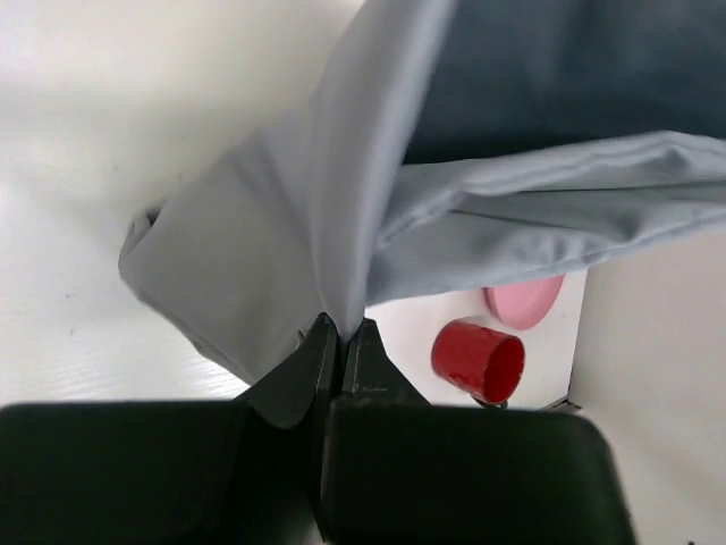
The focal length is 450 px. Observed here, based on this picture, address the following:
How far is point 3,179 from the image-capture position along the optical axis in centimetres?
27.1

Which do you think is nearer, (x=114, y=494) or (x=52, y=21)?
(x=114, y=494)

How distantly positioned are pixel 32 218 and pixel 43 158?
3.9 cm

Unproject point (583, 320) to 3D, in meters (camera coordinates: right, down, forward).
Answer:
(0.447, 0.089, 0.898)

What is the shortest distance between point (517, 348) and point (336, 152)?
475 millimetres

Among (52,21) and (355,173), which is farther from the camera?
(52,21)

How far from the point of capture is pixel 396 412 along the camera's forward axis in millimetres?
34

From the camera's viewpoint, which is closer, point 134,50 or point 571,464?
point 571,464

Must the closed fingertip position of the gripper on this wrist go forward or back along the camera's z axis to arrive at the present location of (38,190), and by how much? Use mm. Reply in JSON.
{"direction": "forward", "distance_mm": 133}

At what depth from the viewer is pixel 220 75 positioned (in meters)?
0.337

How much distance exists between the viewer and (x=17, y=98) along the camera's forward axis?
0.877 feet

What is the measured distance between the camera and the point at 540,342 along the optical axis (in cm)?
75.9

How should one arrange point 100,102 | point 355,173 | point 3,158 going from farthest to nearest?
point 100,102, point 3,158, point 355,173

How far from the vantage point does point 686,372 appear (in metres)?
0.771

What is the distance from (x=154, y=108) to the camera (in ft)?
1.029

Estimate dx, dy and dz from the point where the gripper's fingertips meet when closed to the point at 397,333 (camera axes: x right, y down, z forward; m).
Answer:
(0.046, 0.049, 0.365)

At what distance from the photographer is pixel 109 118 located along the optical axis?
0.298 meters

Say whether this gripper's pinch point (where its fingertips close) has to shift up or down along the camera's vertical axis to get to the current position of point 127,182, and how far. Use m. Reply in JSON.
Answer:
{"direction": "up", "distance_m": 0.084}

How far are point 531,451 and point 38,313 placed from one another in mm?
352

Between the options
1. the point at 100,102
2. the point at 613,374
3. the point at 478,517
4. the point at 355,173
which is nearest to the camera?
the point at 478,517

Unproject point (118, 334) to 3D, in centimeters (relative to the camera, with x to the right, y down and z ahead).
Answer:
(-18.3, 4.3, 33.1)

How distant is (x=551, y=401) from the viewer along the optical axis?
84.2 centimetres

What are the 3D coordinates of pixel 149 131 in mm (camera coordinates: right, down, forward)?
(-152, -104, 315)

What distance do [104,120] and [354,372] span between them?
29.2cm

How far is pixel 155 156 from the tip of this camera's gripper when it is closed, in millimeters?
247

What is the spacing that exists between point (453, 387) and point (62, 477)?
2.048 feet
